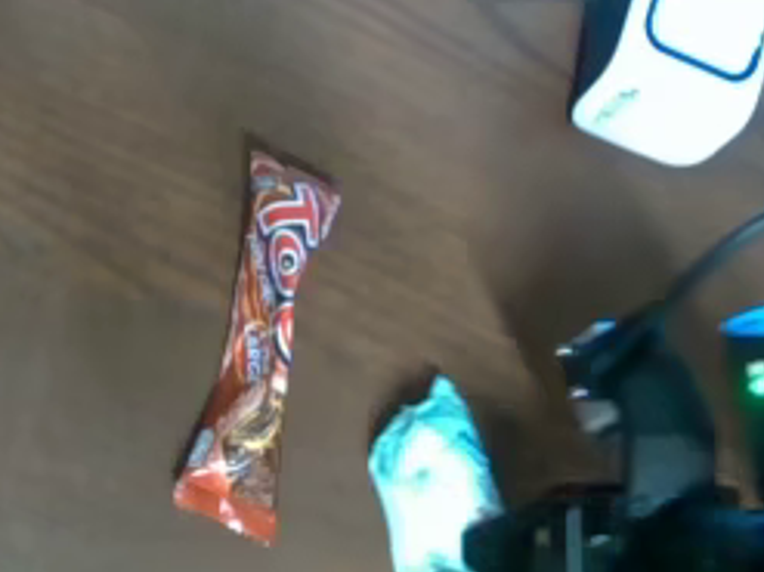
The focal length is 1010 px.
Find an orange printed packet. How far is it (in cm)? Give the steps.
Location: (224, 490)
Opposite edges: (222, 524), (303, 174)
Size in the image = sqrt((303 - 222)**2 + (524 - 174)**2) = 359 px
Actual size ~ 16.9 cm
Distance = focal length * actual size / size in the image = 1010 * 16.9 / 359 = 47.5 cm
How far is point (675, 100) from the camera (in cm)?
54.6
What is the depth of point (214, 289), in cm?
49.6
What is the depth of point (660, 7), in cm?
54.1
